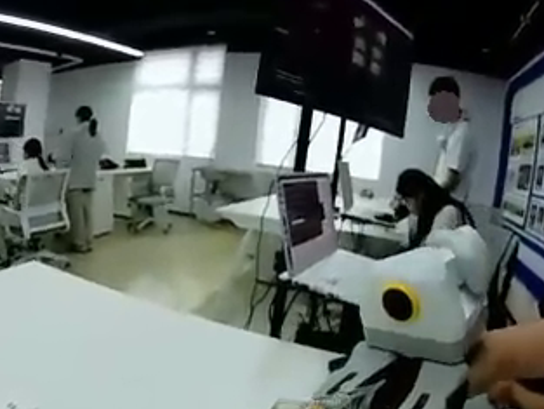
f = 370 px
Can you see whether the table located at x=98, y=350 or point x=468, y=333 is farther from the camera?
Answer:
The table located at x=98, y=350
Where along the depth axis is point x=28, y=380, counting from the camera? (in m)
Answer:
0.49 metres
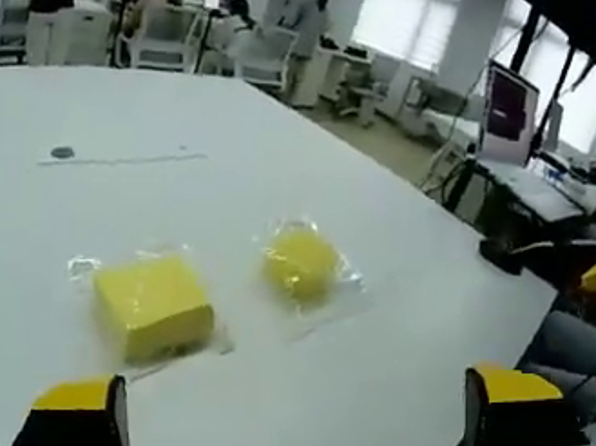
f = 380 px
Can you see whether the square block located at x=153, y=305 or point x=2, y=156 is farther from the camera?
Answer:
Point x=2, y=156
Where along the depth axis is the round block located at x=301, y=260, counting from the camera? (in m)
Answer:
0.42 metres
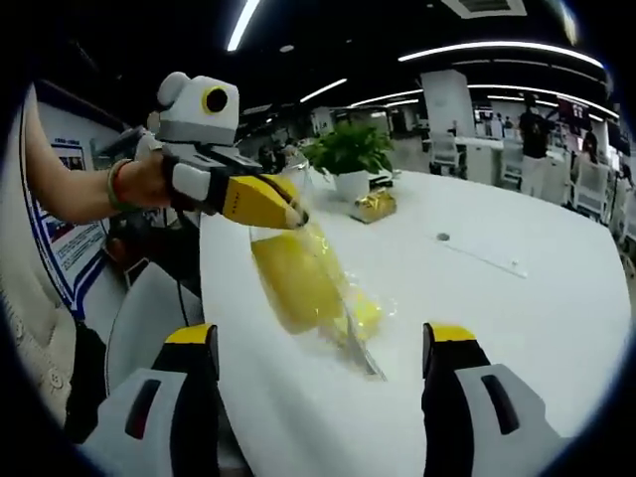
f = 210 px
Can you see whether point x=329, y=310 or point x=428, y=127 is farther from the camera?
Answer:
Point x=428, y=127
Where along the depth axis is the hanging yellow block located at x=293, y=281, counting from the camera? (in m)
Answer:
0.12 metres
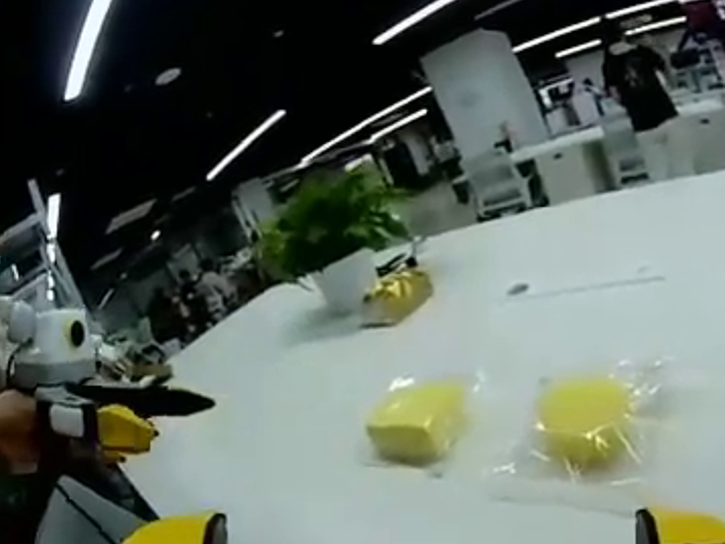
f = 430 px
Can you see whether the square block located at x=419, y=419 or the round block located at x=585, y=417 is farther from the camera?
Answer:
The square block
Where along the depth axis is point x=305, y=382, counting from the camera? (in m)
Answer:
0.75 metres
